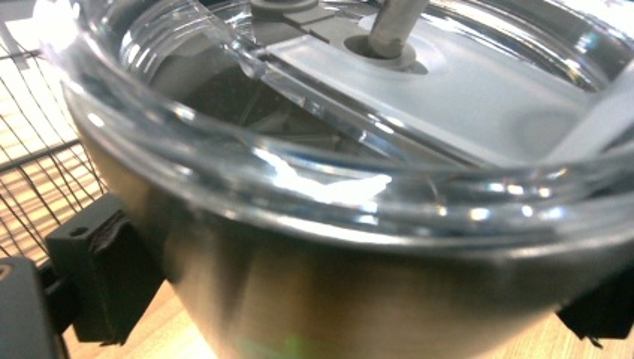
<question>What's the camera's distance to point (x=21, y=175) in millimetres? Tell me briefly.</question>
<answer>About 275 mm.</answer>
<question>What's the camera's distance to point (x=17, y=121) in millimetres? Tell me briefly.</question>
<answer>About 326 mm.</answer>
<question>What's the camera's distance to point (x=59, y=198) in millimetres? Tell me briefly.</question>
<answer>About 262 mm.</answer>
